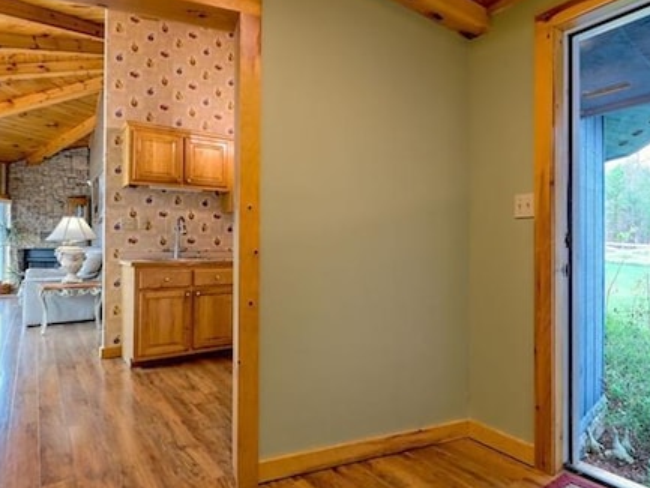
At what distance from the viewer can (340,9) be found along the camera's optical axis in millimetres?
2129

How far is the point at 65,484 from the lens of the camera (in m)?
2.06

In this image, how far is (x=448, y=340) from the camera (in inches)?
93.4

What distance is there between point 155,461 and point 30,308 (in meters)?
4.42

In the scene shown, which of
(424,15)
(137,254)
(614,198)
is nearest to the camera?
(424,15)

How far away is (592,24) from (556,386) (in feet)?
5.21

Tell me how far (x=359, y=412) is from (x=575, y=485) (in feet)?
3.14

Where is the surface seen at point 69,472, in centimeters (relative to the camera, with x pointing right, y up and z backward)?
(-108, -98, -216)

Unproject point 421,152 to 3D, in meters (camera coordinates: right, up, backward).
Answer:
(0.50, 0.47, -2.31)

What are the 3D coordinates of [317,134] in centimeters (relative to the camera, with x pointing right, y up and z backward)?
(-2, 49, -209)

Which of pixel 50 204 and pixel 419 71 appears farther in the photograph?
pixel 50 204

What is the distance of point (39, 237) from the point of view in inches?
472

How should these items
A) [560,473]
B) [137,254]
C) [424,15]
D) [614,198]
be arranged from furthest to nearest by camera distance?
1. [137,254]
2. [614,198]
3. [424,15]
4. [560,473]

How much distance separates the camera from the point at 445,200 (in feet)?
7.76

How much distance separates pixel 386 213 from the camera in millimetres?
2240

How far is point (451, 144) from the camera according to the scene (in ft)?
7.78

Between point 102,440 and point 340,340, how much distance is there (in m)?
1.34

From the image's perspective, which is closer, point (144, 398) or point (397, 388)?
point (397, 388)

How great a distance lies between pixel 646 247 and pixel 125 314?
4.05 meters

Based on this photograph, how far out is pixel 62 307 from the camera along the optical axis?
5.89m

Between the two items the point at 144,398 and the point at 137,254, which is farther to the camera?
the point at 137,254

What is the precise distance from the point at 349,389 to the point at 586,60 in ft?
7.51

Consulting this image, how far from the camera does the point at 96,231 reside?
9.06 meters
